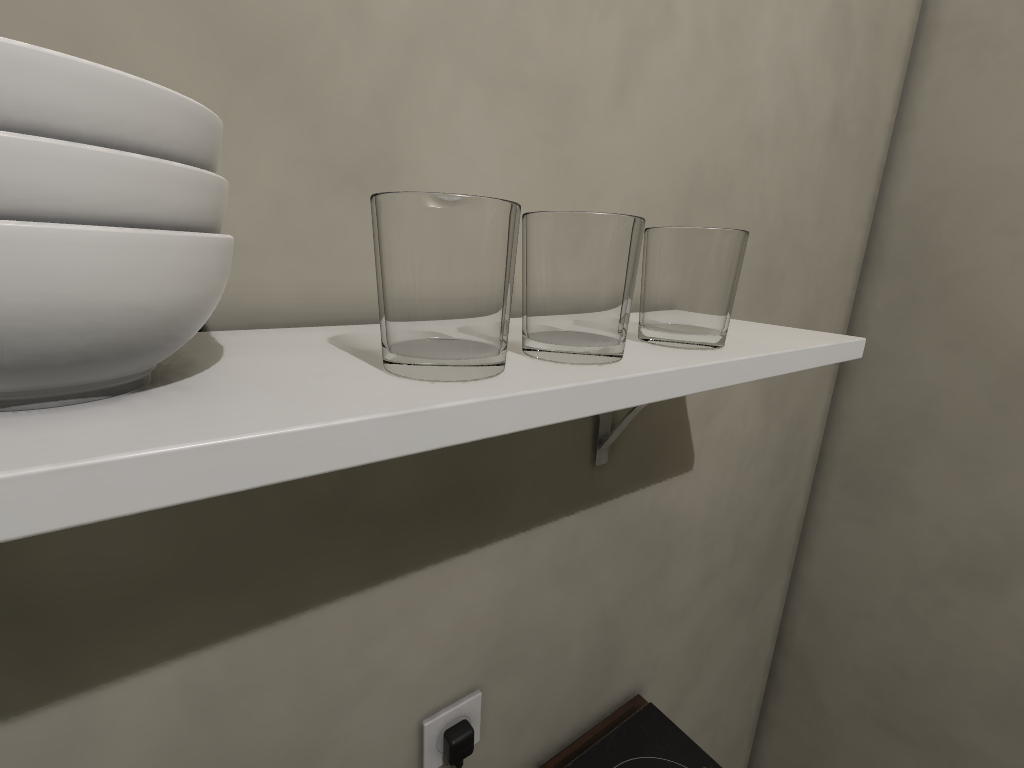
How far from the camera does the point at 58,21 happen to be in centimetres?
28.4

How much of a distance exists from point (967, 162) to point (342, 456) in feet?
4.041

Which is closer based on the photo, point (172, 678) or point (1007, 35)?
point (172, 678)

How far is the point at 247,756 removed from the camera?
18.39 inches

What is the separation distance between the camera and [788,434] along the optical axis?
1.032m

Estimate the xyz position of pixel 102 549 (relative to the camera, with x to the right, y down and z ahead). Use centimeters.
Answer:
(-30.3, 12.2, 35.8)

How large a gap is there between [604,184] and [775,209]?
1.311 feet

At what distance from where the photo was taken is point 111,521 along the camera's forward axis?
14.07 inches

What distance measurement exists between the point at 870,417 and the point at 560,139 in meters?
0.983

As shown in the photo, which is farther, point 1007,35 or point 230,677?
point 1007,35

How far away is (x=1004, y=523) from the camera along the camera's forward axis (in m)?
0.913

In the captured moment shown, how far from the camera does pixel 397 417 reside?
0.206 m

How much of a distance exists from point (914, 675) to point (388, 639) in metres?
1.195

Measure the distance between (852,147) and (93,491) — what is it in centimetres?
116.4

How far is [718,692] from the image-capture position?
3.760 feet

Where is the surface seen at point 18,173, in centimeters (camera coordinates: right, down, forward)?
(-14.5, -6.2, 14.3)

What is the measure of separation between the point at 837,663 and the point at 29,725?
58.25 inches

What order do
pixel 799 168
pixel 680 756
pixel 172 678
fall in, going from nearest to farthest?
pixel 172 678 → pixel 680 756 → pixel 799 168

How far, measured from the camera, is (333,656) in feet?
1.632

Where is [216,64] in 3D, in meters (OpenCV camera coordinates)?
(-0.202, -0.218, 0.331)

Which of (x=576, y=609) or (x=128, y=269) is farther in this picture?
(x=576, y=609)

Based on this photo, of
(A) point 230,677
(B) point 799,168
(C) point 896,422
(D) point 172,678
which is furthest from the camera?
(C) point 896,422

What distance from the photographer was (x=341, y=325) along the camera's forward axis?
16.63 inches
